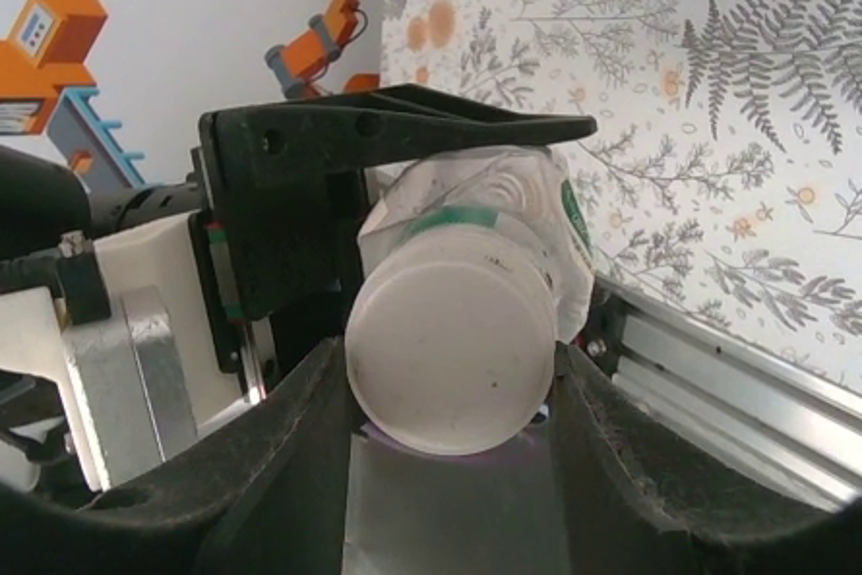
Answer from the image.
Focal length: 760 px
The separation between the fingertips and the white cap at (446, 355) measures 15 millimetres.
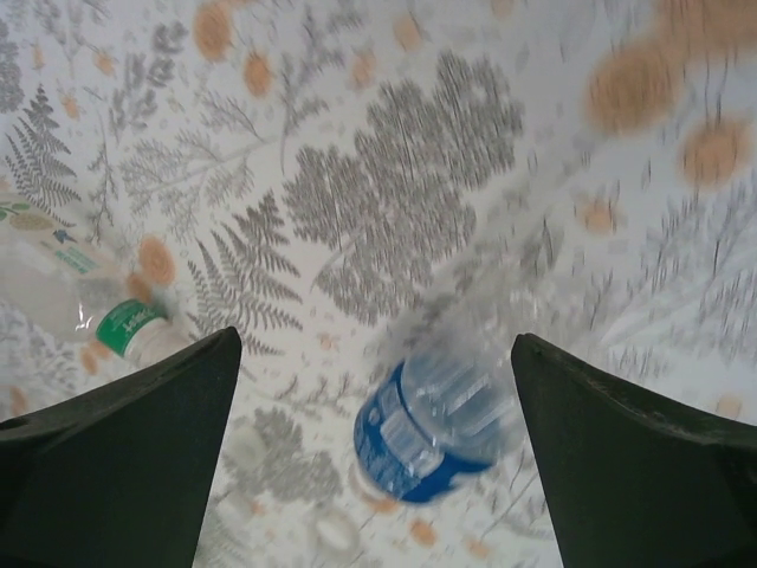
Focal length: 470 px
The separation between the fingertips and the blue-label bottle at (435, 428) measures 81 millimetres.
